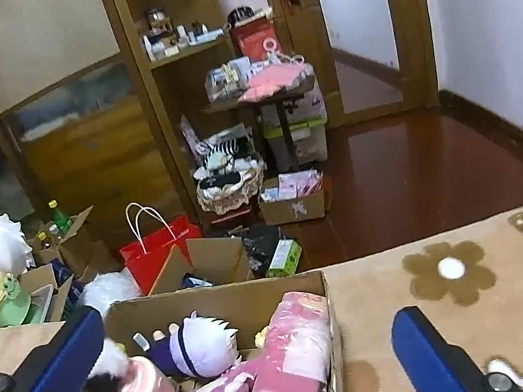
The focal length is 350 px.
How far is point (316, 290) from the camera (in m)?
0.314
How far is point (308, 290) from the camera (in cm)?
31.6
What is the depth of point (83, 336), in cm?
9.0
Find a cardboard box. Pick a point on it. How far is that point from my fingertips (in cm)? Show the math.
Where the fingertips would meet: at (251, 305), depth ≈ 12.9 cm
Cardboard box: at (220, 261), depth ≈ 90.9 cm
Ahead = object depth − fingertip depth = 90.9 − 12.9 = 78.0 cm
Right of the fingertips ≈ -7.7 cm
Down from the fingertips ≈ 10.1 cm
Distance = √(ahead² + right² + down²) = √(78.0² + (-7.7)² + 10.1²) = 79.0 cm
